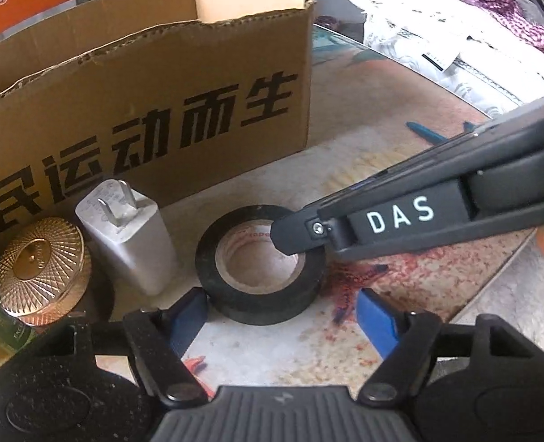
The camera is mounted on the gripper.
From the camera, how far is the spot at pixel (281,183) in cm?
22.1
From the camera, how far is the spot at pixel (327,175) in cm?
22.6
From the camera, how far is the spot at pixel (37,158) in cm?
13.5
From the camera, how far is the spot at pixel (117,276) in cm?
17.4
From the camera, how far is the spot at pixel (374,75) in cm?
33.7
